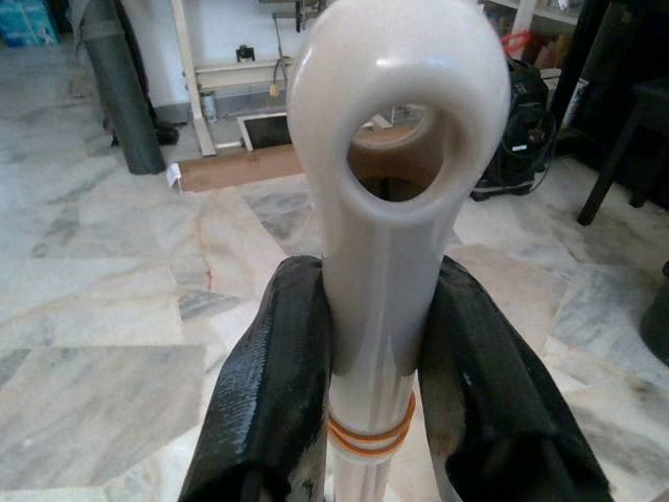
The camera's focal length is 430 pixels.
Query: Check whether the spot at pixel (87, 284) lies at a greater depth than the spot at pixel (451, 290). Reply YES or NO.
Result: YES
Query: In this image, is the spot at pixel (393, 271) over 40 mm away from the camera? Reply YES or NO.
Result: YES
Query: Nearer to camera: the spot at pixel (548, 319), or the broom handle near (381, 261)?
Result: the broom handle near (381, 261)
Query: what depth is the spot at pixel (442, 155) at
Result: 67 mm
